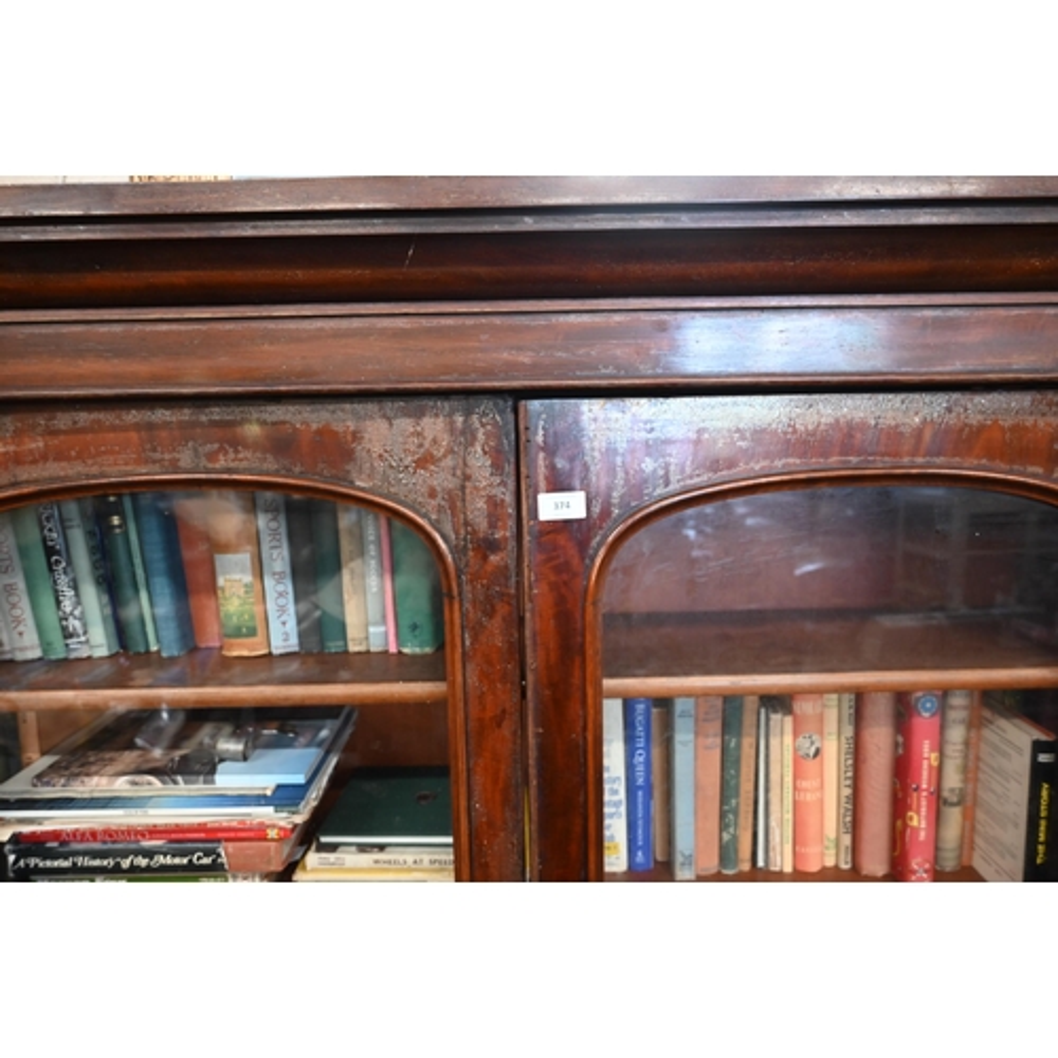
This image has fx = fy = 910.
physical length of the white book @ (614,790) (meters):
0.207
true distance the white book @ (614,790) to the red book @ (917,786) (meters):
0.373
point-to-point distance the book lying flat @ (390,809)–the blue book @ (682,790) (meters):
0.352
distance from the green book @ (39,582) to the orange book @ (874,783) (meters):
1.023
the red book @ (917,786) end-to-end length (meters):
0.233
